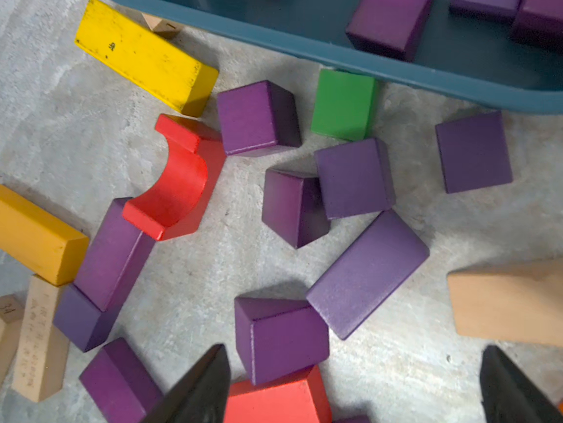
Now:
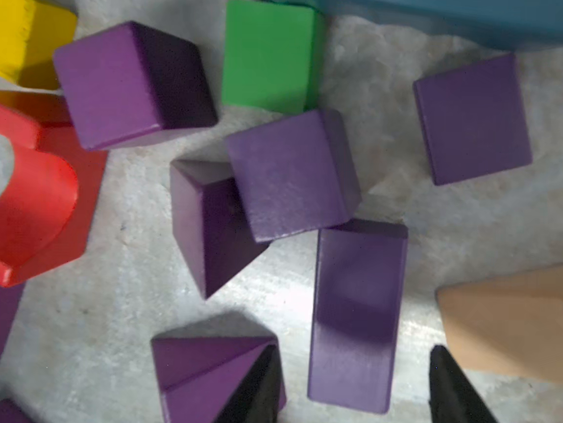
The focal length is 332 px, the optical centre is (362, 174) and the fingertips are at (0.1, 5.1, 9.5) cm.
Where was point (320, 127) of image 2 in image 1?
[375, 149]
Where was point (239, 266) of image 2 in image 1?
[315, 236]
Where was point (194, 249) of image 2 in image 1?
[290, 219]
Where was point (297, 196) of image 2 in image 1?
[357, 191]
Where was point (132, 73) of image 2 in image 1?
[262, 110]
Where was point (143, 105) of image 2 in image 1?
[267, 129]
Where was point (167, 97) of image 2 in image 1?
[278, 126]
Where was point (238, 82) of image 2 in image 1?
[322, 120]
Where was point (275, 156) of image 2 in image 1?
[346, 165]
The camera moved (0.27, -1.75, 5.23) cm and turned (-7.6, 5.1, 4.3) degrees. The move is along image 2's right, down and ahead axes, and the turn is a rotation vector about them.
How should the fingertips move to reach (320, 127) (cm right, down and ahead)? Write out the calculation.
In image 1: (375, 149)
Lens distortion: small
Corrected for the turn = (375, 149) rotated by (7.6, -5.1, -4.3) degrees = (342, 104)
Parallax in y = 104 - 127 = -23 px
Pixels from centre = 104 - 174 = -70 px
Depth = (focal length × move down - pixels from centre × move ahead) / parallax = (332 × (-1.75) - (-70) × 5.23) / (-23) = (-581 - (-366.1)) / (-23) = -214.9 / (-23) = 9.3 cm
Right of the camera = (x - centre x) × depth / focal length = (320 - 362) × 9.3 / 332 = -1.2 cm
Down from the camera = (y - centre y) × depth / focal length = (127 - 174) × 9.3 / 332 = -1.3 cm
Offset = (right, down, depth) - fingertips = (-1.2, -1.3, 9.3) - (0.1, 5.1, 9.5) = (-1.3, -6.4, -0.2) cm
Between the fingers? no
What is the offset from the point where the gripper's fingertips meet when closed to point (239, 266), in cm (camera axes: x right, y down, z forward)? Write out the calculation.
In image 1: (315, 236)
Lens distortion: small
Corrected for the turn = (315, 236) rotated by (7.6, -5.1, -4.3) degrees = (289, 196)
Parallax in y = 196 - 266 = -70 px
Pixels from centre = 196 - 174 = 22 px
Depth = (focal length × move down - pixels from centre × move ahead) / parallax = (332 × (-1.75) - 22 × 5.23) / (-70) = (-581 - 115.06) / (-70) = -696.06 / (-70) = 9.9 cm
Right of the camera ≈ -3.7 cm
Down from the camera ≈ 2.6 cm
Offset = (right, down, depth) - fingertips = (-3.7, 2.6, 9.9) - (0.1, 5.1, 9.5) = (-3.8, -2.5, 0.4) cm
Between the fingers? no
